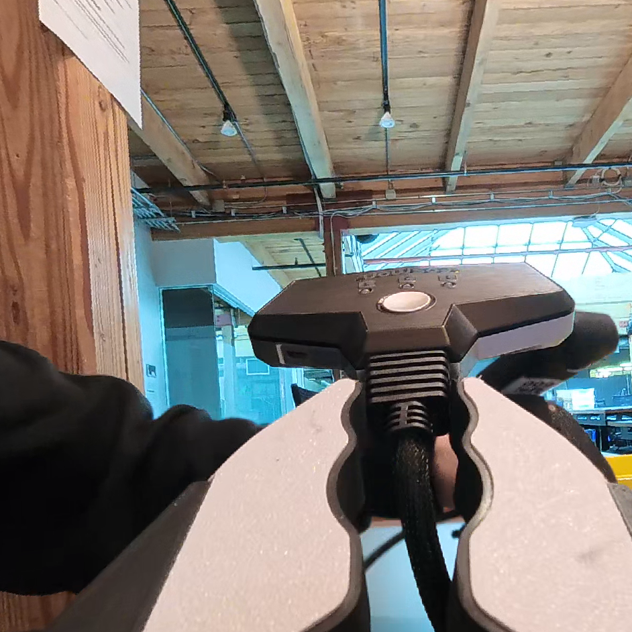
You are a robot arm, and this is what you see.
How far off is the surface at column 473, row 323 from whoever took this picture?
A) 15.5 cm
B) 7.1 cm
A
is the surface at column 564, row 23 behind the surface at column 577, row 626 depth-wise
A) Yes
B) No
A
Determine whether the surface at column 262, row 531 or the surface at column 612, row 82 is closer to the camera.
A) the surface at column 262, row 531
B) the surface at column 612, row 82
A
Of the two, the surface at column 314, row 488 and the surface at column 82, row 20, which is closest to the camera?
A) the surface at column 314, row 488
B) the surface at column 82, row 20
A
Based on this photo, what's the distance between the surface at column 262, row 531 and the surface at column 473, row 323?
A) 9.6 cm
B) 4.4 cm
A
